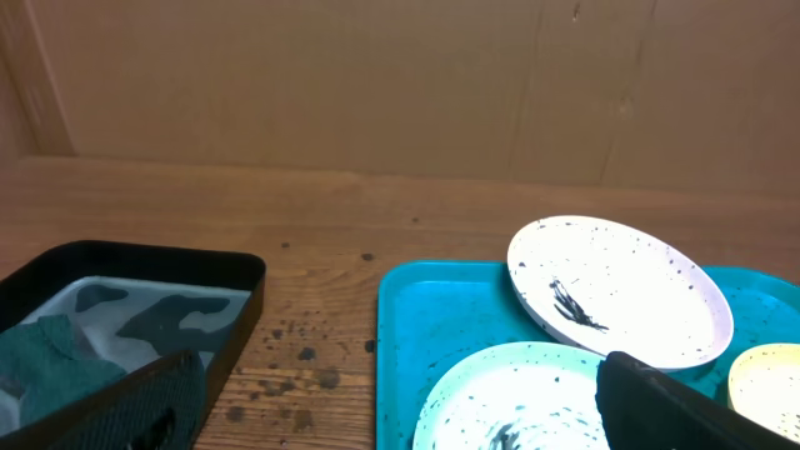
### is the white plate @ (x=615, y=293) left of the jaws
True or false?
False

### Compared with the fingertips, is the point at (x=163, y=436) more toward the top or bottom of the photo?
Bottom

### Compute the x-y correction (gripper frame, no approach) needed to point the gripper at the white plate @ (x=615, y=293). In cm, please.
Right: 20.0 cm; down: 15.0 cm

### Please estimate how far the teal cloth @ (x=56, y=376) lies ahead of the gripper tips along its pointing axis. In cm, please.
Approx. 10.3 cm

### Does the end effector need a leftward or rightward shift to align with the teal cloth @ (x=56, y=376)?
Left

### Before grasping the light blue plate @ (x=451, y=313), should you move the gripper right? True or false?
True

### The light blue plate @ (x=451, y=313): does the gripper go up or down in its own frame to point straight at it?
Down

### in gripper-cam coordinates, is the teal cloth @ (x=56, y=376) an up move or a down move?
Down

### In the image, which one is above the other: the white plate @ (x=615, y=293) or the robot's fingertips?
The white plate @ (x=615, y=293)

